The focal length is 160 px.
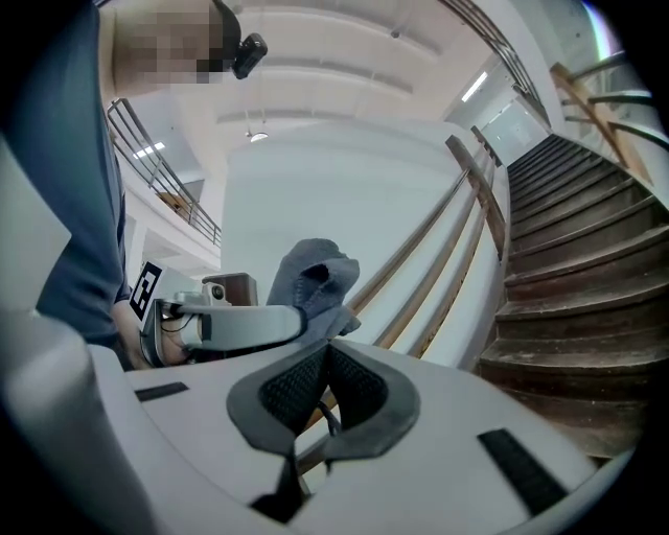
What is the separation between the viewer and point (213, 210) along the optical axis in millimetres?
4003

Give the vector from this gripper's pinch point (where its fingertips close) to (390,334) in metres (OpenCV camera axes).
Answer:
(0.222, 0.217, 0.452)

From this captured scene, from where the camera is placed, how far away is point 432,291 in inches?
30.26

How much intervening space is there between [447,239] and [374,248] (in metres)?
0.563

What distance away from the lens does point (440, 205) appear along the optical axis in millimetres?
805

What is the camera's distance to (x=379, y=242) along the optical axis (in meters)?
0.743

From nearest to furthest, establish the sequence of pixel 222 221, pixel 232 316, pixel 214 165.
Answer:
1. pixel 232 316
2. pixel 222 221
3. pixel 214 165

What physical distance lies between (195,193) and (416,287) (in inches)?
234.00

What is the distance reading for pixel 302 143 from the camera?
2.596 feet

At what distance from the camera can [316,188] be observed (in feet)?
2.407

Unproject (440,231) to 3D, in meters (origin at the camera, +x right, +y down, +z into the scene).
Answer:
(0.672, -0.210, 0.879)

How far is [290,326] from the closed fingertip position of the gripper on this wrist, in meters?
0.027

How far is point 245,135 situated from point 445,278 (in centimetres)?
598.5

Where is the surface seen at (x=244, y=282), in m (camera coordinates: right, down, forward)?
(-0.271, 0.054, 0.436)

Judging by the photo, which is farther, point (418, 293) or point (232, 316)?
point (418, 293)

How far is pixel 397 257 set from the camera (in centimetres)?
64.8

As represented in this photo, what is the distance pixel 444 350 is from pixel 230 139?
645.7 cm

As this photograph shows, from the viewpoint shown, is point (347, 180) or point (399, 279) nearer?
point (399, 279)

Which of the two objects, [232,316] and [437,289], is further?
[437,289]

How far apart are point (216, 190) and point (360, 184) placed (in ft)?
18.034

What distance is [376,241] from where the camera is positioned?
74.0 centimetres

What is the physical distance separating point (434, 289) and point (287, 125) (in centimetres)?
537.4

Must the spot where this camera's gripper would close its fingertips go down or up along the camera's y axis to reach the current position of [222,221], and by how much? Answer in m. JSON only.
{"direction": "up", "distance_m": 0.244}

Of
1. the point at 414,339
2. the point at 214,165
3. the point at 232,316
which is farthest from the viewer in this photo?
the point at 214,165

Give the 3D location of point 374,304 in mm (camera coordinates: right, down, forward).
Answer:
(173, 171, 653)

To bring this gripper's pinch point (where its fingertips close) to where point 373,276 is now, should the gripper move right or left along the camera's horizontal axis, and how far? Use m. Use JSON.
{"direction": "right", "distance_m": 0.182}

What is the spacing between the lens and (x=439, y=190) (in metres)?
1.008
